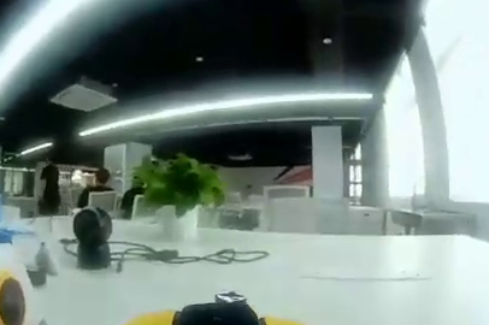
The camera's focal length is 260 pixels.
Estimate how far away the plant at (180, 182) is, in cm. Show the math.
Real size: about 25.6 cm
Endpoints: (145, 193), (216, 172)
Size in pixels = sqrt((216 - 145)^2 + (193 - 172)^2) = 74 px
Depth = focal length * real size / size in pixels = 260 * 25.6 / 74 = 89.9 cm
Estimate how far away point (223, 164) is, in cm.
499.6
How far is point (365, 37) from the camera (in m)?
2.126
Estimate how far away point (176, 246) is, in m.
0.765
